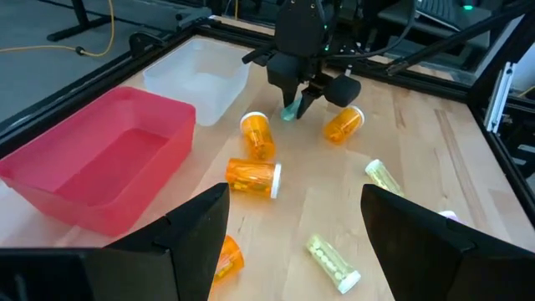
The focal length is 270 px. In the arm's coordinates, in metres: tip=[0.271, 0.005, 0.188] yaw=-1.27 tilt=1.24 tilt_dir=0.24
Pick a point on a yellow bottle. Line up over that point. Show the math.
Yellow bottle: pixel (255, 130)
Going straight down, the gripper lands: below the picture
Error right in the picture ≈ -0.005 m
Error up in the picture ≈ 0.274 m
Picture right, in the arm's axes = (cos(yaw), sin(yaw)) = (cos(-1.27), sin(-1.27)) = (0.296, -0.955)
Picture up, in the arm's axes = (-sin(yaw), cos(yaw)) = (0.955, 0.296)
Move = error right · picture right + error up · picture up = -0.005 · (0.296, -0.955) + 0.274 · (0.955, 0.296) = (0.260, 0.086) m
Goal = tip + move = (0.271, 0.005) + (0.260, 0.086) = (0.531, 0.091) m
Length of the move = √(0.260² + 0.086²) = 0.274 m
Lined up to begin with (within 0.02 m)? 0.274 ≥ 0.02, so no
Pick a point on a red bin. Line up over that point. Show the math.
Red bin: pixel (89, 171)
Going straight down, the gripper lands: below the picture
Error right in the picture ≈ -0.213 m
Error up in the picture ≈ 0.183 m
Picture right, in the arm's axes = (cos(yaw), sin(yaw)) = (cos(-1.27), sin(-1.27)) = (0.296, -0.955)
Picture up, in the arm's axes = (-sin(yaw), cos(yaw)) = (0.955, 0.296)
Move = error right · picture right + error up · picture up = -0.213 · (0.296, -0.955) + 0.183 · (0.955, 0.296) = (0.112, 0.258) m
Goal = tip + move = (0.271, 0.005) + (0.112, 0.258) = (0.383, 0.263) m
Length of the move = √(0.112² + 0.258²) = 0.281 m
Lined up to begin with (within 0.02 m)? 0.281 ≥ 0.02, so no
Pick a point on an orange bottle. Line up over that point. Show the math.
Orange bottle: pixel (348, 121)
Going straight down, the gripper lands: below the picture
Error right in the picture ≈ 0.155 m
Error up in the picture ≈ 0.331 m
Picture right, in the arm's axes = (cos(yaw), sin(yaw)) = (cos(-1.27), sin(-1.27)) = (0.296, -0.955)
Picture up, in the arm's axes = (-sin(yaw), cos(yaw)) = (0.955, 0.296)
Move = error right · picture right + error up · picture up = 0.155 · (0.296, -0.955) + 0.331 · (0.955, 0.296) = (0.362, -0.050) m
Goal = tip + move = (0.271, 0.005) + (0.362, -0.050) = (0.633, -0.045) m
Length of the move = √(0.362² + (-0.050)²) = 0.365 m
Lined up to begin with (within 0.02 m)? 0.365 ≥ 0.02, so no
